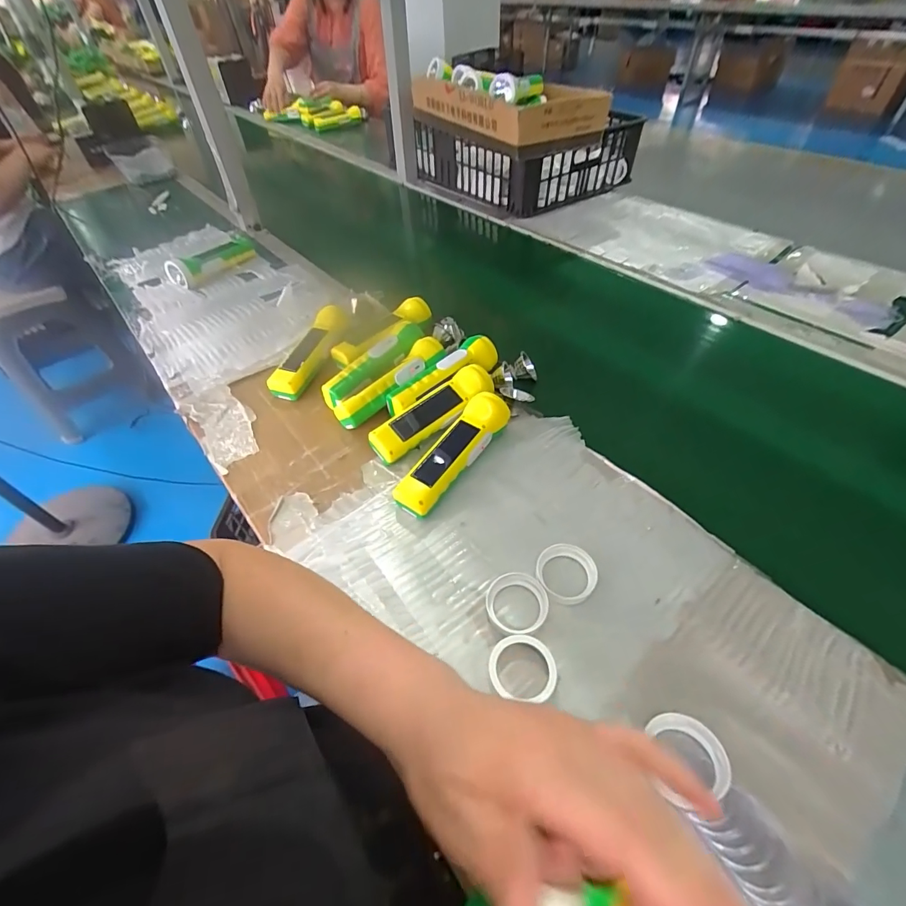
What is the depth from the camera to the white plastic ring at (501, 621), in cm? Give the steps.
Edge pixels: (484, 603), (549, 603)
Physical size across the view ≈ 5.6 cm
Size in pixels = 549 − 484 = 65 px
Focal length ≈ 430 px
Distance = focal length × physical size / size in pixels = 430 × 5.6 / 65 = 37.0 cm
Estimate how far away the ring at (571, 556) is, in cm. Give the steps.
Edge pixels: (535, 573), (598, 573)
Physical size across the view ≈ 5.8 cm
Size in pixels = 598 − 535 = 63 px
Distance = focal length × physical size / size in pixels = 430 × 5.8 / 63 = 39.6 cm
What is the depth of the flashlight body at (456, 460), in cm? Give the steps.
Edge pixels: (501, 398), (403, 508)
Physical size across the view ≈ 16.2 cm
Size in pixels = √((501 − 403)² + (508 − 398)²) = 147 px
Distance = focal length × physical size / size in pixels = 430 × 16.2 / 147 = 47.4 cm
